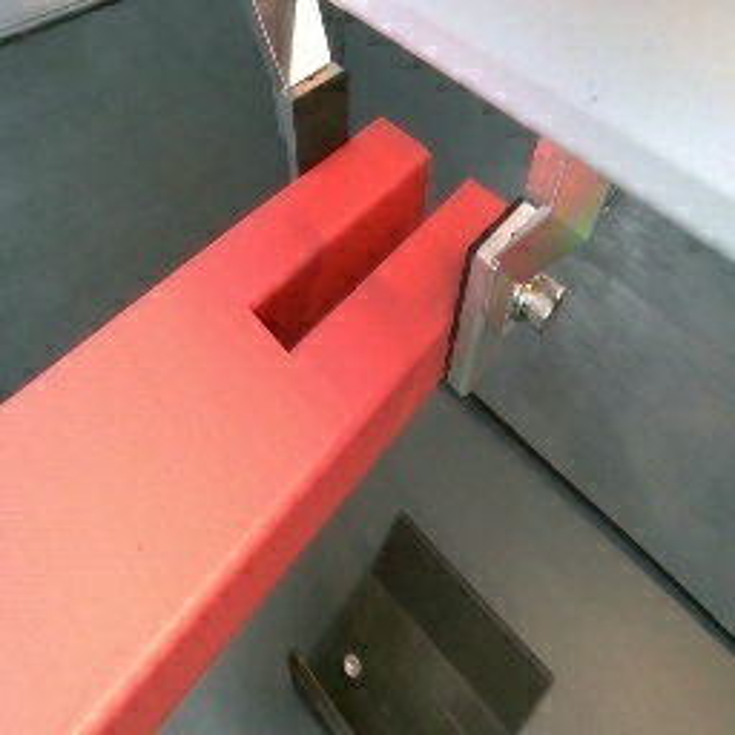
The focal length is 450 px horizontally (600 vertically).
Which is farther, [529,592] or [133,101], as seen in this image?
[133,101]

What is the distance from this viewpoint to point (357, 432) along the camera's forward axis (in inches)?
4.18

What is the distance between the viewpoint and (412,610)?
1.004 feet

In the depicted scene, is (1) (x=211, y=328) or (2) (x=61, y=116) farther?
(2) (x=61, y=116)

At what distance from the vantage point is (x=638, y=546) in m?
0.344

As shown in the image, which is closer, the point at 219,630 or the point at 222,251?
the point at 219,630

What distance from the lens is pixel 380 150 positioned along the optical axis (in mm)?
154

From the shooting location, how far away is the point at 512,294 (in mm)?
110

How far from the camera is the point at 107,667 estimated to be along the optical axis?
7.7 cm

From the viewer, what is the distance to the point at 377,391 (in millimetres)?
109

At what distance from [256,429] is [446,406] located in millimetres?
312

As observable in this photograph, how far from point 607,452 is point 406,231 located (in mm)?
273

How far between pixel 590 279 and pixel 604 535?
152 mm

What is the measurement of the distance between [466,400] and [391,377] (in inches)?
11.93

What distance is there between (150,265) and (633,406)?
391 mm

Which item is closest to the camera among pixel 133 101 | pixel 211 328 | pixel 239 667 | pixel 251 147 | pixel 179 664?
pixel 179 664

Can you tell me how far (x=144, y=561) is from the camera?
0.284ft

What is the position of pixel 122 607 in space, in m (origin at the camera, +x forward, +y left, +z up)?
(0.082, 0.044, -0.033)

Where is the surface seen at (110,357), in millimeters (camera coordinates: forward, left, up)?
(109, 61, 2)

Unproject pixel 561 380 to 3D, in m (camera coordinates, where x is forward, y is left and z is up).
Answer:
(0.363, -0.164, -0.006)

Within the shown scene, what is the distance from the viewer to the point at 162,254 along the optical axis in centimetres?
37.1

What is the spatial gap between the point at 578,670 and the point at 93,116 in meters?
0.463

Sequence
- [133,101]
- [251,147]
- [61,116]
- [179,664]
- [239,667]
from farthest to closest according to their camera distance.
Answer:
[251,147] → [133,101] → [61,116] → [239,667] → [179,664]
